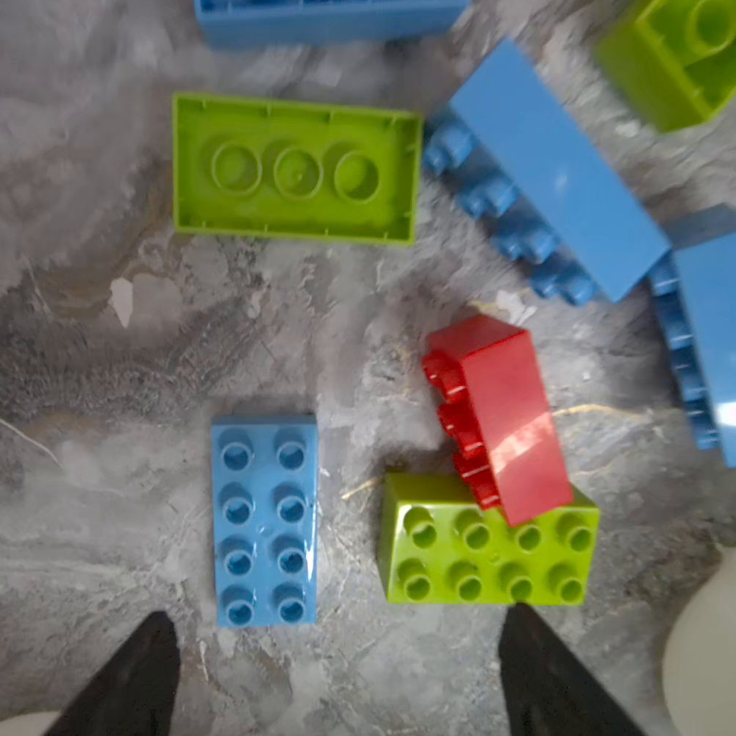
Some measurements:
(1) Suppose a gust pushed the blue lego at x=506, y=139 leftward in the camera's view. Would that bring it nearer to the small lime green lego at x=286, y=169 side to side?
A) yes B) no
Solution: A
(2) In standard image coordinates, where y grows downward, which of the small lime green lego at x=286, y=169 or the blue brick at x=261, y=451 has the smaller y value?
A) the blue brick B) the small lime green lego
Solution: B
